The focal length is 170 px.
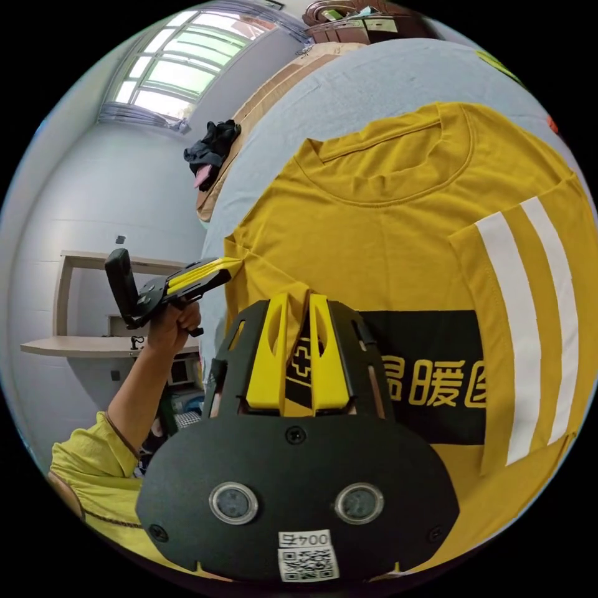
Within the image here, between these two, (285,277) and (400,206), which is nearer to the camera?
(400,206)

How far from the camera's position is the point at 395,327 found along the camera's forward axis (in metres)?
0.15

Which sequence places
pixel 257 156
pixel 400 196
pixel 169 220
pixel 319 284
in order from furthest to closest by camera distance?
pixel 169 220
pixel 257 156
pixel 319 284
pixel 400 196

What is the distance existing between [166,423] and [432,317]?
7.354ft

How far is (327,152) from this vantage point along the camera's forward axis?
204 mm

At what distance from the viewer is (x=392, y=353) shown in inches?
6.01

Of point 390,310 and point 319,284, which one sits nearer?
point 390,310

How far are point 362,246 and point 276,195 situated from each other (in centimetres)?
19.9

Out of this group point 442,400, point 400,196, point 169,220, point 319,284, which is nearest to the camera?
point 442,400

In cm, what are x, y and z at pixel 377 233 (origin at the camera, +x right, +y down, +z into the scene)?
(8.3, -7.4, 16.5)

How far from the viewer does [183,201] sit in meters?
2.17

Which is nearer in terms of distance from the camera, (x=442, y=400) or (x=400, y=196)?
(x=442, y=400)

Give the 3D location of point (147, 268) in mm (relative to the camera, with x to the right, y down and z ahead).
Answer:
(-2234, -517, 1946)

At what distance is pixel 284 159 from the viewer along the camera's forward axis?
275 mm

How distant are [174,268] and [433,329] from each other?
113.72 inches

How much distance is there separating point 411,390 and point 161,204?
328.7 centimetres

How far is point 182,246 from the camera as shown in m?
2.23

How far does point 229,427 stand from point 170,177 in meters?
3.55

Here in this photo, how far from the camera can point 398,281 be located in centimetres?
15.2

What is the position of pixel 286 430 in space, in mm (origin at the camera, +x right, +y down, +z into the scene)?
(-4, 40, 47)

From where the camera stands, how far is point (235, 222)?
386 mm

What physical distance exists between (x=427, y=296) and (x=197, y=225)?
311.2 centimetres

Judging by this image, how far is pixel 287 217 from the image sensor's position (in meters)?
0.26
